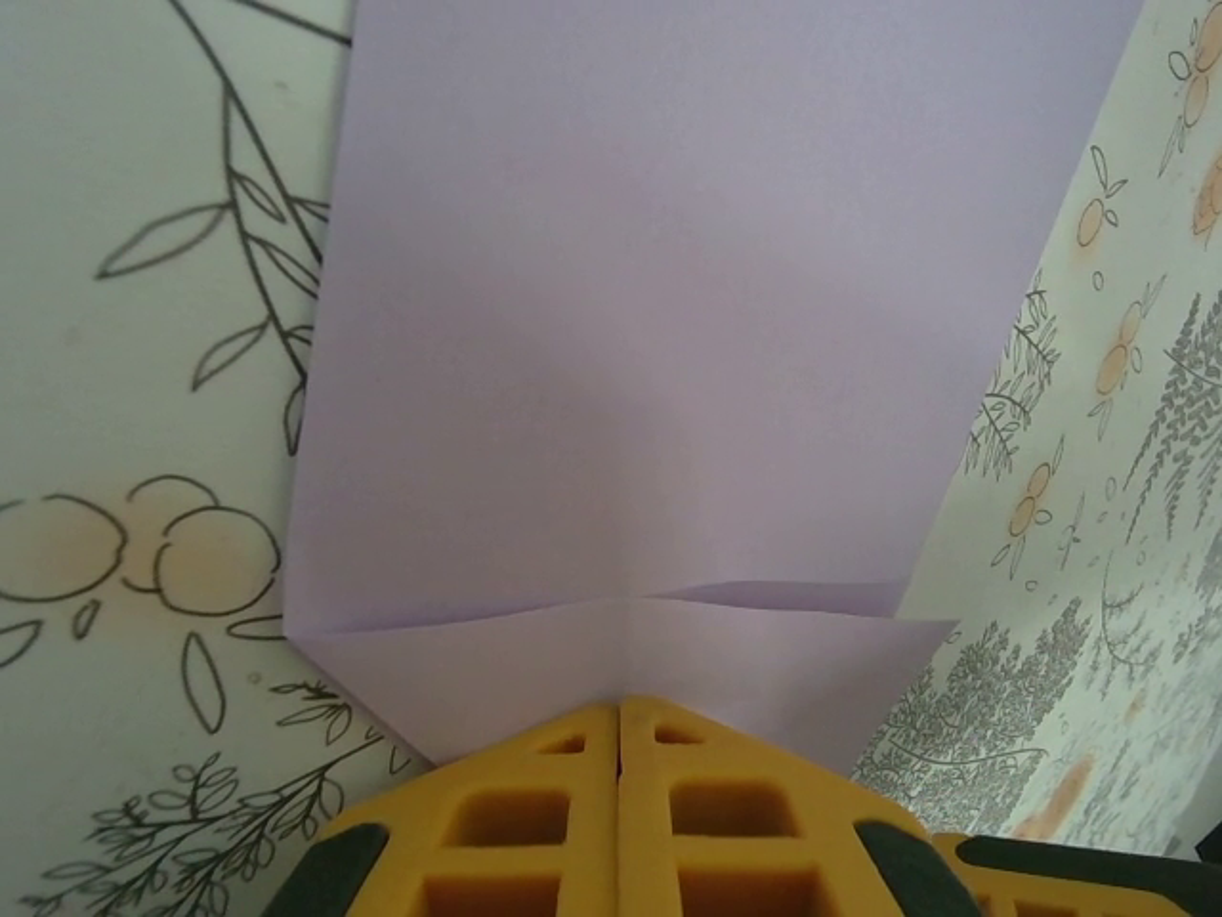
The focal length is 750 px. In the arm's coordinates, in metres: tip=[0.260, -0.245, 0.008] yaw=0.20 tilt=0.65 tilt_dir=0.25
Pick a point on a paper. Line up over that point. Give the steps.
Paper: pixel (673, 262)
Where the gripper would land: (611, 732)
Gap right in the image: about 0.009 m
Gap up in the image: about 0.057 m
Image right, in the arm's axes = (cos(yaw), sin(yaw)) = (cos(0.20), sin(0.20)) = (0.980, 0.199)
Image up, in the arm's axes = (-sin(yaw), cos(yaw)) = (-0.199, 0.980)
Move = gap right * image right + gap up * image up = 0.009 * (0.980, 0.199) + 0.057 * (-0.199, 0.980) = (-0.003, 0.058) m
New position = tip + move = (0.260, -0.245) + (-0.003, 0.058) = (0.257, -0.187) m
Length of the move = sqrt((-0.003)^2 + 0.058^2) = 0.058 m
Lined up already (within 0.02 m)? 0.058 >= 0.02, so no
